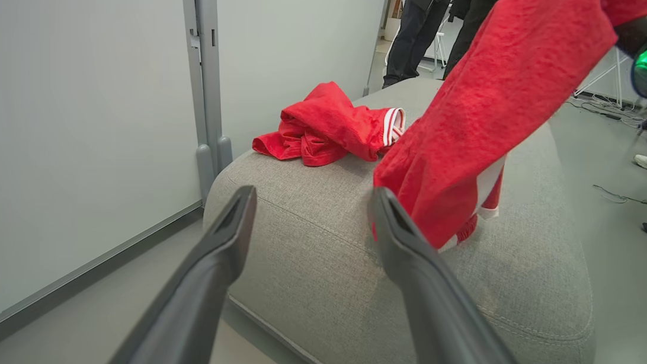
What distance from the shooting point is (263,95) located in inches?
32.81

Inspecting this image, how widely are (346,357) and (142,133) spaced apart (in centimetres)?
54.5

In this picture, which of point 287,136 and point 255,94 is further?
point 255,94

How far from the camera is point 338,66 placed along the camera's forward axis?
115.1 cm

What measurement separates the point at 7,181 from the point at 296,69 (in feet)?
2.495

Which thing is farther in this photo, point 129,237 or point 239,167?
point 129,237

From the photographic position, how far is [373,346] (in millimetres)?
346

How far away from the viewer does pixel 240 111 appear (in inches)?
30.53

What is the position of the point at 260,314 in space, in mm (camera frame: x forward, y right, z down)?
(458, -102, 214)

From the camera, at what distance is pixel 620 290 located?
0.940 m

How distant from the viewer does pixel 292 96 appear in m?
0.963

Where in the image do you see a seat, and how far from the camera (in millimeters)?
(310, 261), 364 millimeters

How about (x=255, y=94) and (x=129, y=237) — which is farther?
(x=255, y=94)

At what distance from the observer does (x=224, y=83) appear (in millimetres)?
690

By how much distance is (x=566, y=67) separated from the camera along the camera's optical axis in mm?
161

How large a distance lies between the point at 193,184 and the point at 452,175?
67.9 centimetres

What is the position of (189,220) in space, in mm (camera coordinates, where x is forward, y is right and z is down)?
(793, -381, 108)

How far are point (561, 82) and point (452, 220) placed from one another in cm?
10.5
